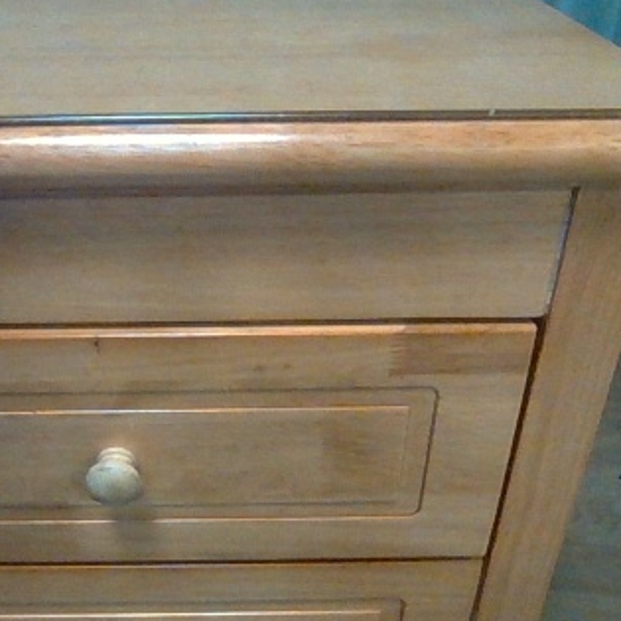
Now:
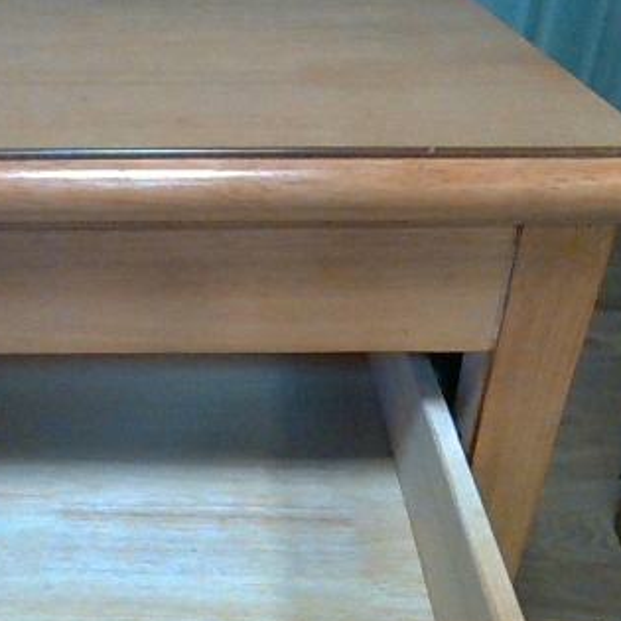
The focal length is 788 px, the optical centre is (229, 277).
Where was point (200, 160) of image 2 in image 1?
[263, 125]
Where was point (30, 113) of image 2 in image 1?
[89, 84]
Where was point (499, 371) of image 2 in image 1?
[551, 337]
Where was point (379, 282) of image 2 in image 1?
[436, 247]
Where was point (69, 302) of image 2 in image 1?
[130, 269]
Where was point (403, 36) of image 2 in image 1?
[442, 13]
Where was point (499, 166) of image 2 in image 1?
[558, 128]
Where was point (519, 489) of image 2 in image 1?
[567, 457]
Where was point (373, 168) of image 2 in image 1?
[434, 131]
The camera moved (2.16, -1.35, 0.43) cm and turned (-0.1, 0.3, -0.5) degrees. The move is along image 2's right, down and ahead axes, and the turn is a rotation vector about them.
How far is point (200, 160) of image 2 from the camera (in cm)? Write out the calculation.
In image 1: (263, 125)
Lens distortion: small
With the camera's turn undone = (263, 125) rotated by (0.1, -0.3, 0.5) degrees = (260, 124)
Disparity in x = 260 − 200 = 60 px
Pixels from centre = 260 − 229 = 31 px
Depth = (focal length × move right − pixels from centre × move ahead) ÷ disparity = (788 × 2.16 − 31 × 0.43) ÷ 60 = (1702.08 − 13.33) ÷ 60 = 1688.75 ÷ 60 = 28.1 cm
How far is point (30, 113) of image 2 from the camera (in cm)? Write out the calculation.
In image 1: (89, 84)
Lens distortion: small
With the camera's turn undone = (89, 84) rotated by (0.1, -0.3, 0.5) degrees = (86, 81)
Disparity in x = 86 − 30 = 56 px
Pixels from centre = 86 − 229 = -143 px
Depth = (focal length × move right − pixels from centre × move ahead) ÷ disparity = (788 × 2.16 − (-143) × 0.43) ÷ 56 = (1702.08 − (-61.49)) ÷ 56 = 1763.57 ÷ 56 = 31.5 cm
